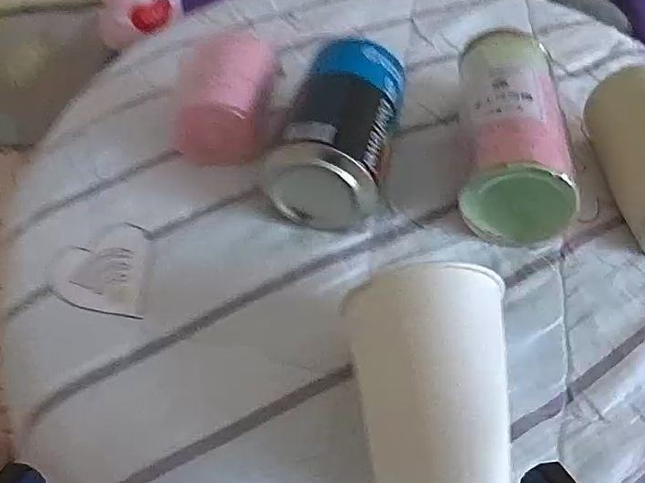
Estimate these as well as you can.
<question>Seen by the camera, which item is not farther right, the pink cup near <227, 76> or the white paper cup near <427, 328>?</question>
<answer>The pink cup.</answer>
<question>If the white paper cup near <427, 328> were slid straight toward the blue-black can near <325, 167>, would it move left or right across the image?</question>
<answer>Left.</answer>
<question>If the pink-green can near <518, 196> and the blue-black can near <325, 167> were swept rightward together in the camera's view, which of the blue-black can near <325, 167> or the pink-green can near <518, 196> would be at the back, liable to be bumped from behind?</question>
<answer>The blue-black can.</answer>
<question>To avoid crossing, the arm entering from the image's left edge should take which object, the pink cup near <227, 76> or the pink-green can near <518, 196>?</question>
<answer>The pink cup.</answer>
